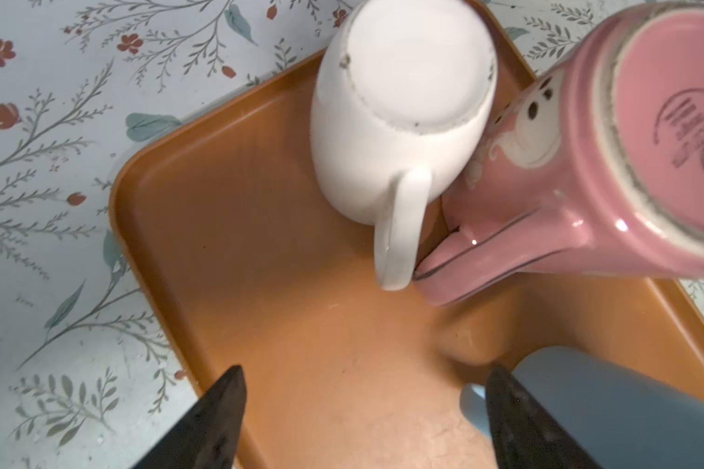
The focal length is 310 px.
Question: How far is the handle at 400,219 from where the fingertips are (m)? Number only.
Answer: 0.057

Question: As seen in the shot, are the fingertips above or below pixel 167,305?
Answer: below

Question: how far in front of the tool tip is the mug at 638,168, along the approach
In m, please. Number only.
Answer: 0.022

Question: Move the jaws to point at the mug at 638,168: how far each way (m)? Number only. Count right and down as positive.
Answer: (0.079, -0.056)

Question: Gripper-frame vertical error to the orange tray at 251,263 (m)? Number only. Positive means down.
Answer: 0.024

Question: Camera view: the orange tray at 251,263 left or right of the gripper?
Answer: left

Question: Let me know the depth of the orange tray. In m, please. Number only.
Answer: 0.185

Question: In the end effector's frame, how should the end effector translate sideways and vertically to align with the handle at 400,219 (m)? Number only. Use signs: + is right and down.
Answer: (0.015, -0.027)

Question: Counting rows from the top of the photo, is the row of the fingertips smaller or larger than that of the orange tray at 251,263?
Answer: larger

